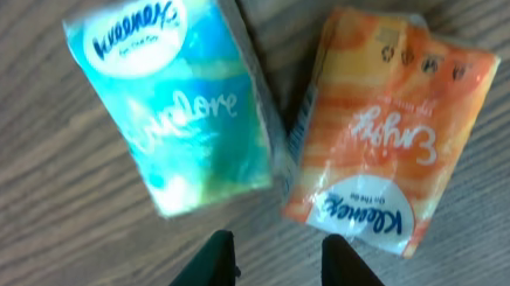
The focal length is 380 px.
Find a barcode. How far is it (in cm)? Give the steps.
Location: (297, 138)
Edge pixels: (292, 157), (311, 84)
Apparent span = sqrt((311 - 292)**2 + (157 - 84)**2) = 75 px
Real span ~ 2.6 cm
Distance from the camera = focal length * real span / apparent span = 380 * 2.6 / 75 = 13.2 cm
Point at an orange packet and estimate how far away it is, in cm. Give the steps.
Location: (398, 89)
Edge pixels: (305, 102), (458, 156)
Apparent span = sqrt((458 - 305)**2 + (156 - 102)**2) = 162 px
Real span ~ 5.1 cm
Distance from the camera = focal length * real span / apparent span = 380 * 5.1 / 162 = 12.0 cm
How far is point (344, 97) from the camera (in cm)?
11.6
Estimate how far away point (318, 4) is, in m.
0.14
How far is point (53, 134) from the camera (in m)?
0.16
